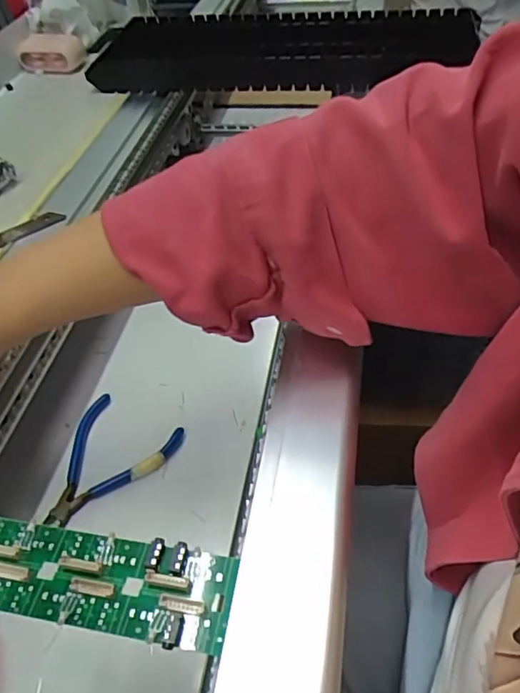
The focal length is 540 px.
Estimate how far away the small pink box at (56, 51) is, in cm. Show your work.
Edge pixels: (16, 52), (86, 54)
True size ≈ 8.0 cm
Apparent size = sqrt((86 - 16)^2 + (54 - 52)^2) = 70 px
Distance = focal length * true size / apparent size = 540 * 8.0 / 70 = 61.7 cm
